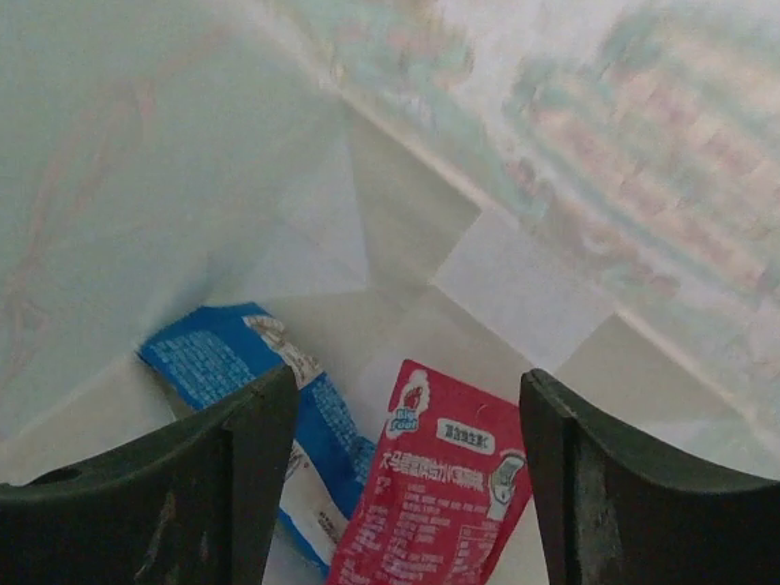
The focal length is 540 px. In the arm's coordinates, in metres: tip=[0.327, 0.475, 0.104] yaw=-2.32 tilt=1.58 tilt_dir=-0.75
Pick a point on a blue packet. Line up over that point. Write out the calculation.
Blue packet: pixel (217, 349)
Spot straight below the gripper: (296, 483)
Offset right in the image ≈ -0.043 m
Offset up in the image ≈ 0.043 m
Image right, in the arm's axes = (cos(yaw), sin(yaw)) = (cos(-2.32), sin(-2.32)) = (-0.681, -0.732)
Image up, in the arm's axes = (-sin(yaw), cos(yaw)) = (0.732, -0.681)
Move = offset right × image right + offset up × image up = -0.043 × (-0.681, -0.732) + 0.043 × (0.732, -0.681) = (0.061, 0.002) m
Goal = tip + move = (0.327, 0.475) + (0.061, 0.002) = (0.388, 0.477) m
Length of the move = √(0.061² + 0.002²) = 0.061 m
Lined up before the move (within 0.02 m)? 0.061 ≥ 0.02, so no
